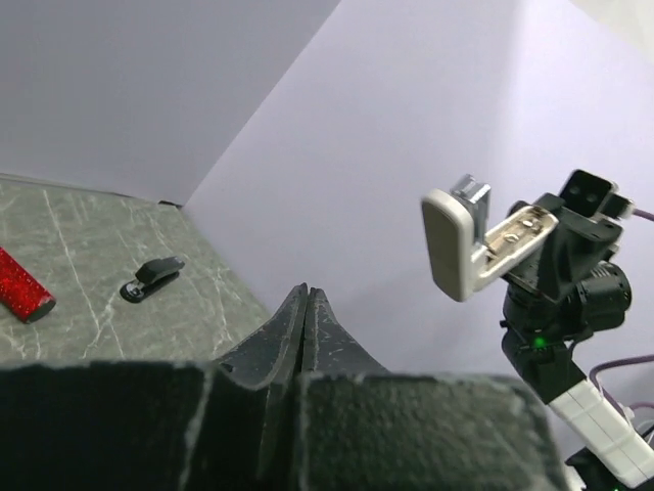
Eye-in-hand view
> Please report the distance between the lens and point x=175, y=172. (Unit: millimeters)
926 mm
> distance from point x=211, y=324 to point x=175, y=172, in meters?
0.402 m
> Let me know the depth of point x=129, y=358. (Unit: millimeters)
534 mm
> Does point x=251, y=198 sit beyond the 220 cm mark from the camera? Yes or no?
no
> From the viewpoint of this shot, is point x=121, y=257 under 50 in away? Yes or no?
yes
